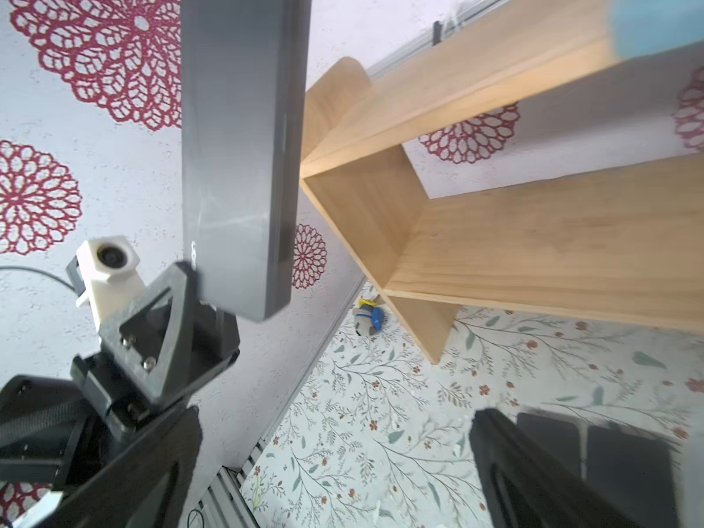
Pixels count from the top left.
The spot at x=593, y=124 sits 19.4 inches from the camera.
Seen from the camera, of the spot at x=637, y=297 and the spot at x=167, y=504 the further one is the spot at x=637, y=297.
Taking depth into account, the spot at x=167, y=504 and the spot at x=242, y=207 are 5.0 inches apart.
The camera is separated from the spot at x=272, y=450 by 25.7 inches.
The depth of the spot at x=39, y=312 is 18.7 inches.
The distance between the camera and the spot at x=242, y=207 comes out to 6.5 inches.
